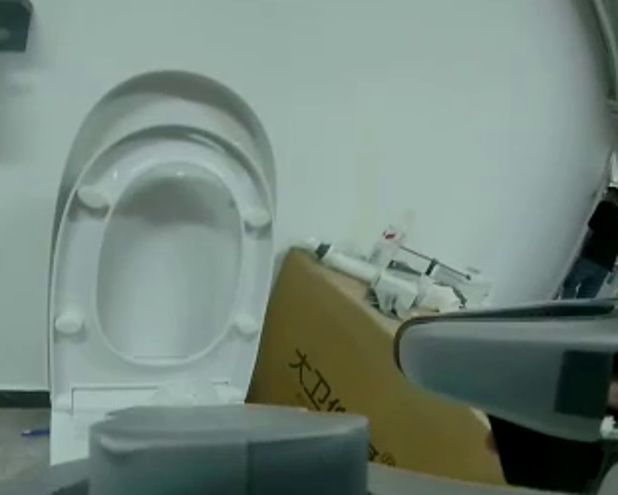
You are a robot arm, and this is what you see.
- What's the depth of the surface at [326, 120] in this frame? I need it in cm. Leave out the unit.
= 81.2
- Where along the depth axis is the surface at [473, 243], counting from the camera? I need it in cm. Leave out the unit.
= 142.7
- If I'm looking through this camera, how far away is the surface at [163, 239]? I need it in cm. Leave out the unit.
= 45.9
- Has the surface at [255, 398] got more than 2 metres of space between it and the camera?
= Nope
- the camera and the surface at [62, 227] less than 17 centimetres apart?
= Nope
